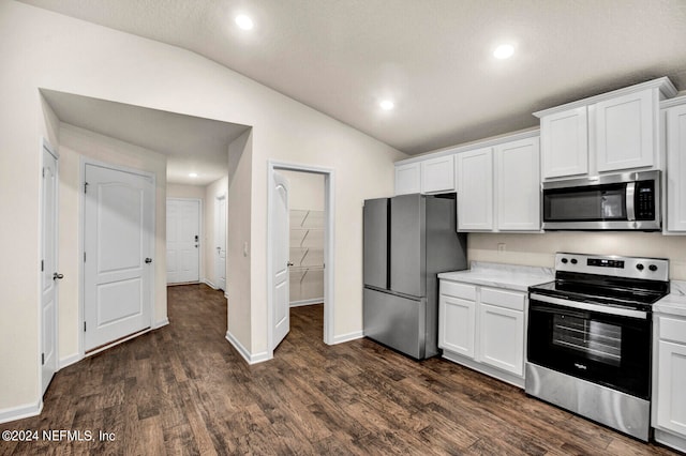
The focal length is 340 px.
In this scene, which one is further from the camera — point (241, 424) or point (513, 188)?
point (513, 188)

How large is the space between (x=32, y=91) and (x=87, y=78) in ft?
1.23

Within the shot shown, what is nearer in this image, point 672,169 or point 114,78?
point 672,169

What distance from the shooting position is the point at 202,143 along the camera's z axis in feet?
13.8

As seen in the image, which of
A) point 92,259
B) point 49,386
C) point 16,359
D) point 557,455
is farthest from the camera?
point 92,259

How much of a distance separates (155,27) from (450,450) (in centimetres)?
388

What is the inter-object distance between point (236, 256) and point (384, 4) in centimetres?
295

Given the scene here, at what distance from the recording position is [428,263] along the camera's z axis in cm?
361

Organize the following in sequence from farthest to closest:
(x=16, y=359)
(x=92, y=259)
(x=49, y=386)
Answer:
(x=92, y=259), (x=49, y=386), (x=16, y=359)

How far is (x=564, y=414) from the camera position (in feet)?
8.39

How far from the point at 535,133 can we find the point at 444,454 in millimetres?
2774

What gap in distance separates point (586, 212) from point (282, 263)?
3.15m

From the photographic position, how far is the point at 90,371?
10.8 feet

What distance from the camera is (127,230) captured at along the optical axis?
4199mm

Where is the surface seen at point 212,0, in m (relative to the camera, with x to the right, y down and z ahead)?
(-0.95, -1.67, 2.46)

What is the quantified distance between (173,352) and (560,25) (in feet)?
15.2

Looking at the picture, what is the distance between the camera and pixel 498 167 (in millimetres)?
3420

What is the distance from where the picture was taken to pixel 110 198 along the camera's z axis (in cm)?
397

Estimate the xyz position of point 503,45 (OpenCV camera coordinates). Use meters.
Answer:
(1.18, -1.35, 2.48)

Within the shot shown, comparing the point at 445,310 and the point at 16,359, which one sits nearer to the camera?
the point at 16,359

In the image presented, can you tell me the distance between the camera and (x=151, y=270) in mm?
4555

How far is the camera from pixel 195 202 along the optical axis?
27.1 feet

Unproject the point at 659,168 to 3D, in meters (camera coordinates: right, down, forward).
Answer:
(2.25, -0.42, 2.38)
